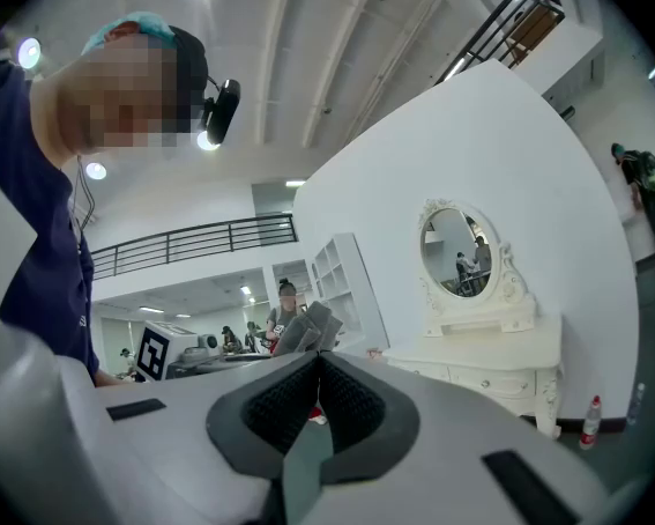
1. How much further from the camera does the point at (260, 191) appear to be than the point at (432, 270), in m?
3.39
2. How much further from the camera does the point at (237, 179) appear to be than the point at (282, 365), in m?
4.17
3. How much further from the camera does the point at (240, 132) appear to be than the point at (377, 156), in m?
2.52
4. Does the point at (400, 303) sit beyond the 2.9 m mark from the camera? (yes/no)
No
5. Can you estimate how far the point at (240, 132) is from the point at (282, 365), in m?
5.84
